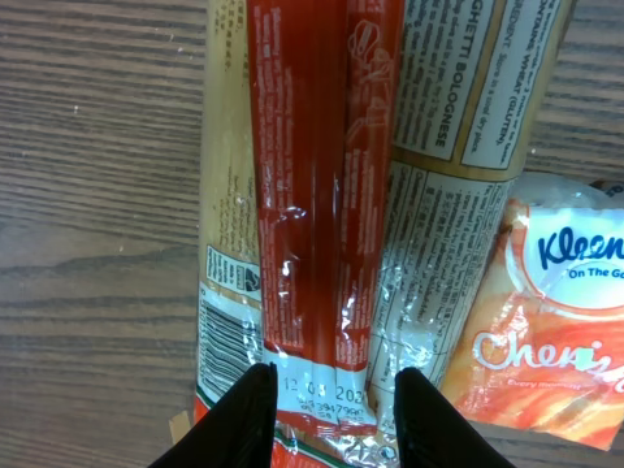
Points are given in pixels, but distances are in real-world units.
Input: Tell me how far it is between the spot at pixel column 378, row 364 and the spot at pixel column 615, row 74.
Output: 3.9 in
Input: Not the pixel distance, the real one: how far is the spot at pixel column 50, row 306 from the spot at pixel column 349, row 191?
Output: 6.2 in
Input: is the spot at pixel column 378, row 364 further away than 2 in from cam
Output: Yes
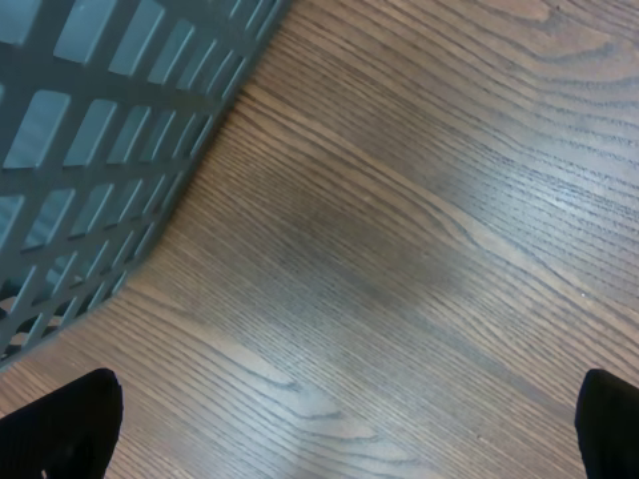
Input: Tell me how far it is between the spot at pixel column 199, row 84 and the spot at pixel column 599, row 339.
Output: 11.0 in
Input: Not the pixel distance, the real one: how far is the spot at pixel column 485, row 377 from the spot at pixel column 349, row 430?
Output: 4.0 in
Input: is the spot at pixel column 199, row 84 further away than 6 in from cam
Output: Yes
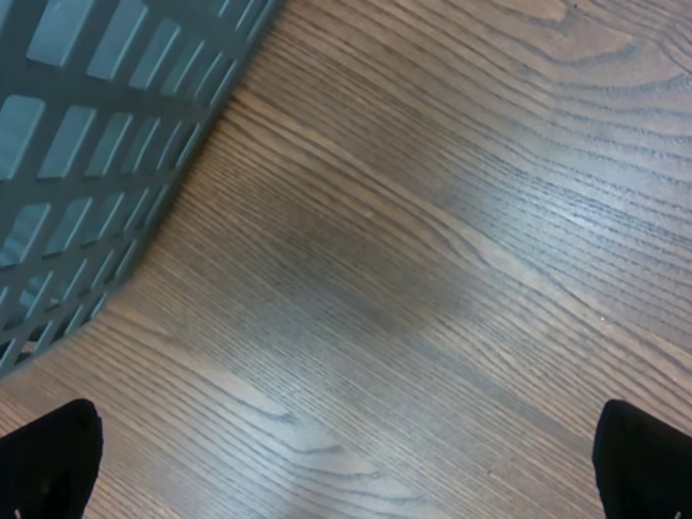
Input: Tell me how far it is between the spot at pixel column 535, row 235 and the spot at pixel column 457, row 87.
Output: 3.7 in
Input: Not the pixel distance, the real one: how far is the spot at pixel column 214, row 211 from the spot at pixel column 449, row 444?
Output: 8.2 in
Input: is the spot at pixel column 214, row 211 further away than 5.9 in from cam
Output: Yes
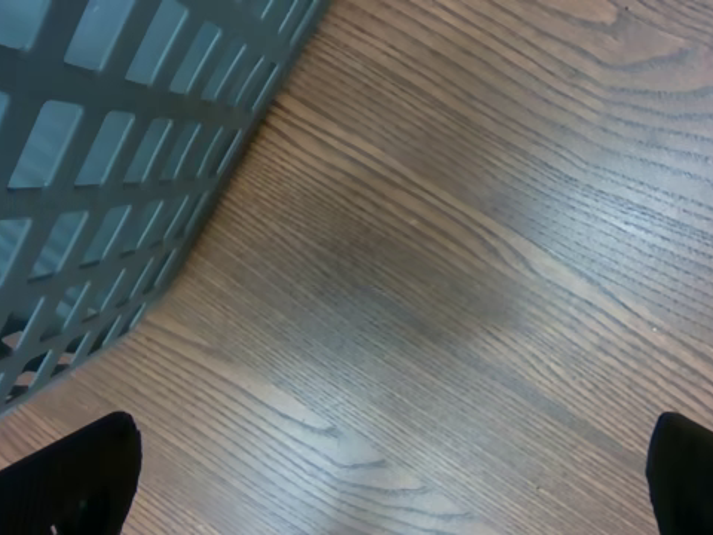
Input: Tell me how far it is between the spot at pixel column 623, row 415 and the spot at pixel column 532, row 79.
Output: 7.7 in
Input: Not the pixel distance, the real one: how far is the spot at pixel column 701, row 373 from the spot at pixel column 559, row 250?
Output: 4.1 in
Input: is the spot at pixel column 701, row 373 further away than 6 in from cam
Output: Yes
